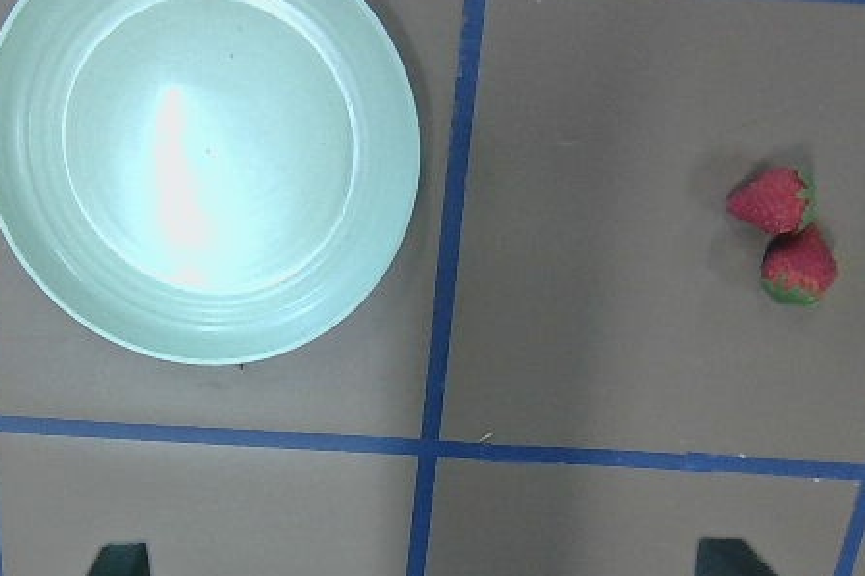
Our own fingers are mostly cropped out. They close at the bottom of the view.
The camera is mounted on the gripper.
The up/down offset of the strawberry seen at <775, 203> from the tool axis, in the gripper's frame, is 1.9 in up.
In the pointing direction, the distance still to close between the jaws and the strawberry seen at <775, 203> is 10.4 in.
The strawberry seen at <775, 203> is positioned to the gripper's right.
